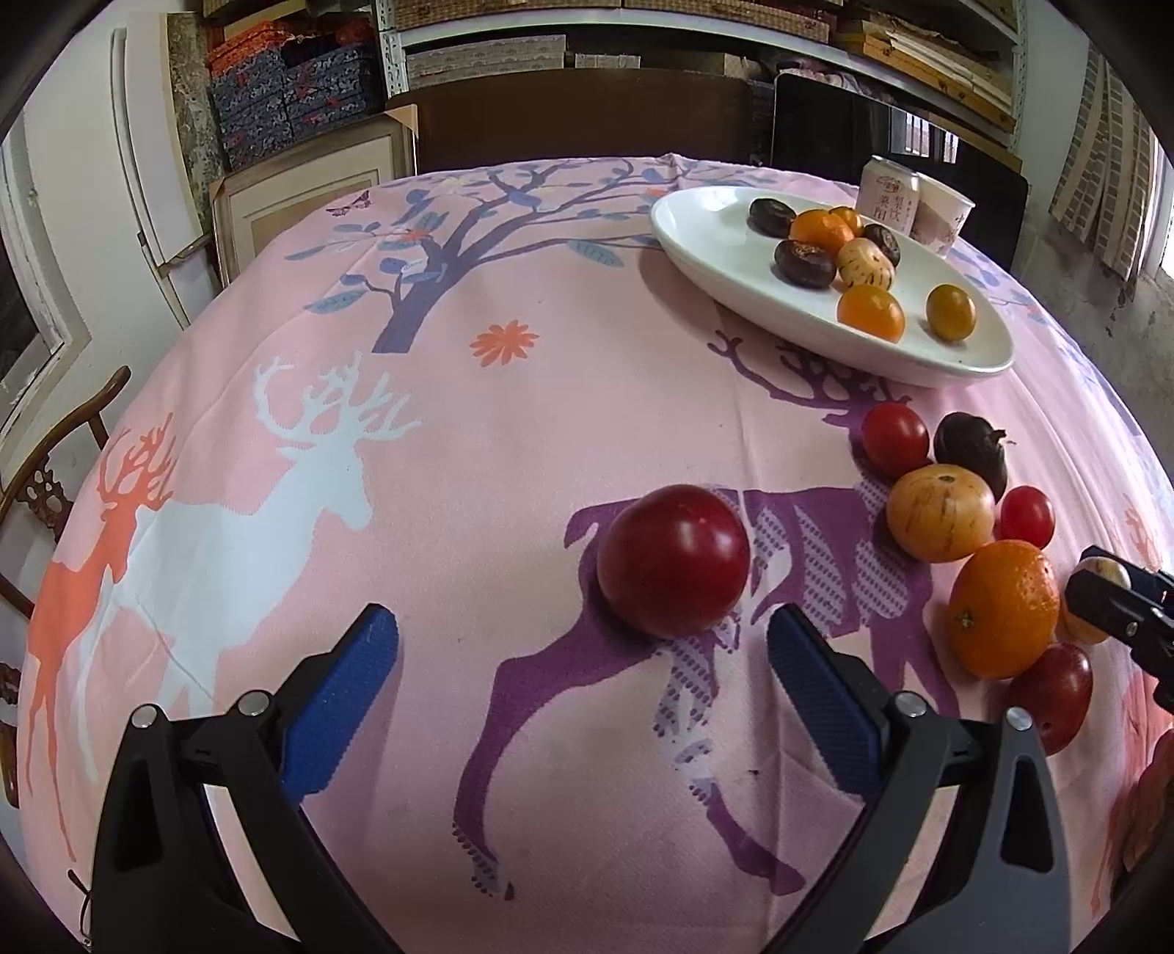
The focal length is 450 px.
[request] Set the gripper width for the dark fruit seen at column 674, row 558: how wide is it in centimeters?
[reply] 4 cm
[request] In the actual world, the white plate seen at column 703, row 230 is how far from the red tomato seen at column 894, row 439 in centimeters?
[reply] 22 cm
